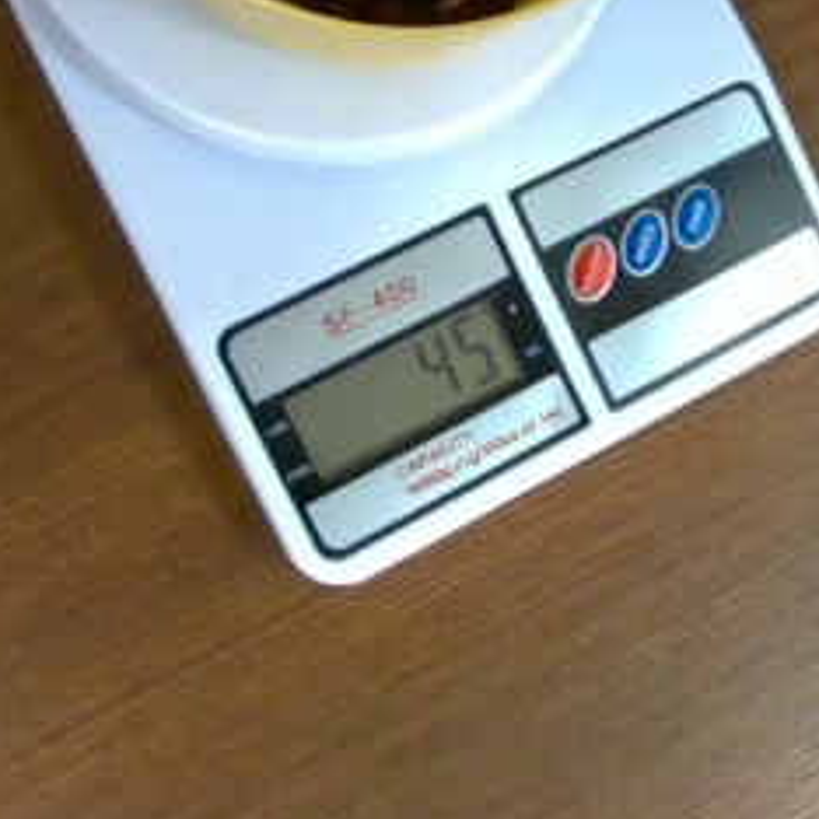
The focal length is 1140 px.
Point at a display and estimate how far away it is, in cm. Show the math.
Pixel: (449, 365)
Opposite edges: (303, 441), (505, 336)
Span in pixels = √((505 - 303)² + (441 - 336)²) = 228 px
Actual span ≈ 5.1 cm
Distance = focal length · actual span / span in pixels = 1140 · 5.1 / 228 = 25.5 cm
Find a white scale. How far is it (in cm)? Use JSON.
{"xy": [488, 243], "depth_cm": 25.7}
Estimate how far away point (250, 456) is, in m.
0.245
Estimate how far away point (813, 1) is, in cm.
30.3
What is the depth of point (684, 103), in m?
0.268
